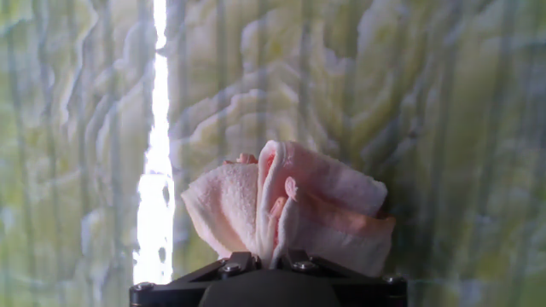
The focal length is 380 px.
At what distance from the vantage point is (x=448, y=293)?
10.91 inches

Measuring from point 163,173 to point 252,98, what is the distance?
9.6 cm

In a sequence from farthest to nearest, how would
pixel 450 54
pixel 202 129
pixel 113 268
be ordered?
pixel 113 268, pixel 202 129, pixel 450 54

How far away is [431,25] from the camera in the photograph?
0.248 m

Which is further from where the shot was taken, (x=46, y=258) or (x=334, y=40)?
(x=46, y=258)

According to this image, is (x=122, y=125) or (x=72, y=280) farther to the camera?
(x=72, y=280)

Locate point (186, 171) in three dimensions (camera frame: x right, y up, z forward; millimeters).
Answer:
(-70, -17, 303)

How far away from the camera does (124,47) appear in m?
0.295

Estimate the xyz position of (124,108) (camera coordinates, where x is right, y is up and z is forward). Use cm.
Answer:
(-11.9, 3.3, 30.5)

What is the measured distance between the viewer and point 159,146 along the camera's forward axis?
30.4 centimetres

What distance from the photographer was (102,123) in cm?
31.1

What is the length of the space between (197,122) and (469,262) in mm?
220

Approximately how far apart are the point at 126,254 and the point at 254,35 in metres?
0.212

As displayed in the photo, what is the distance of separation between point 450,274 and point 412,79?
14.0cm

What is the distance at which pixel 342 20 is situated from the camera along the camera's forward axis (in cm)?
25.8

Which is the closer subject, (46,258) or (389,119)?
(389,119)

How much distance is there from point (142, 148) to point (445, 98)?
0.227 metres

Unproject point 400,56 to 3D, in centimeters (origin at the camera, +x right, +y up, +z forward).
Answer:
(8.2, 6.1, 25.5)

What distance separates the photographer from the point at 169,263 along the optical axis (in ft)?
1.059

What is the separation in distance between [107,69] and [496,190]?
11.63 inches

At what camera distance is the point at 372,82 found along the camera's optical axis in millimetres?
261

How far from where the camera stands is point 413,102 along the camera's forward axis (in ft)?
0.847

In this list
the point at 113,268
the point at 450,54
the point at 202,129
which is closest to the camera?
the point at 450,54
